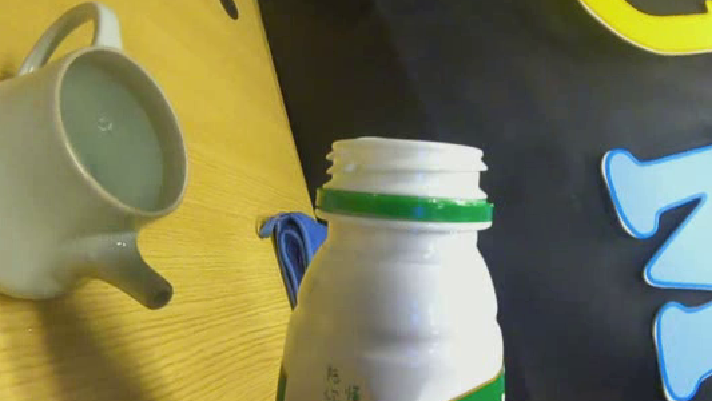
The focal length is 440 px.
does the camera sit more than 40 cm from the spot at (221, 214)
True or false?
false
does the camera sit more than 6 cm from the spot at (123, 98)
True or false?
true
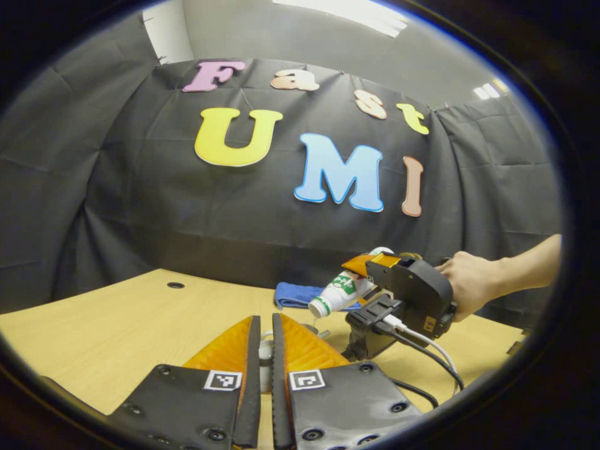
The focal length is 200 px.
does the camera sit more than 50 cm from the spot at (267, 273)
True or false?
true
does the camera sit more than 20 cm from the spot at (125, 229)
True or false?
true
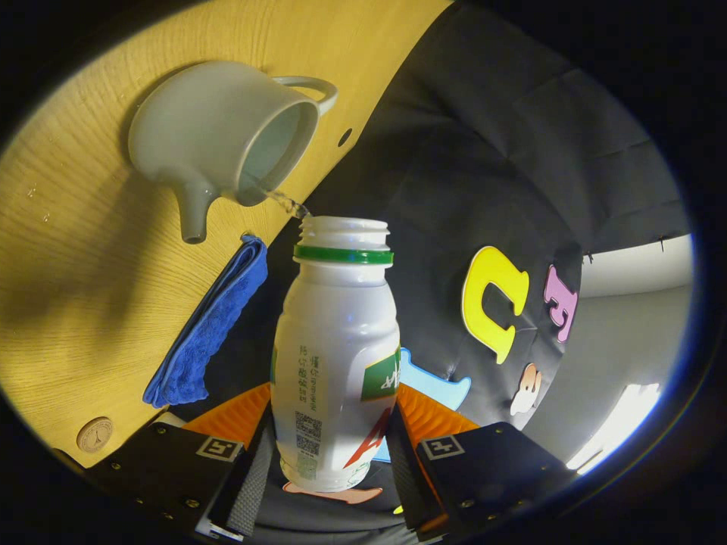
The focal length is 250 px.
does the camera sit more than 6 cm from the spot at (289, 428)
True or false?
true
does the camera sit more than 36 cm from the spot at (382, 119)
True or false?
true
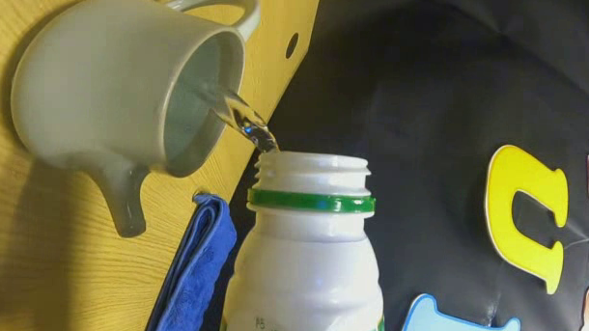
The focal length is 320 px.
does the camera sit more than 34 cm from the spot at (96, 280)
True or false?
false
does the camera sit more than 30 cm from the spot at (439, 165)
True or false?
true
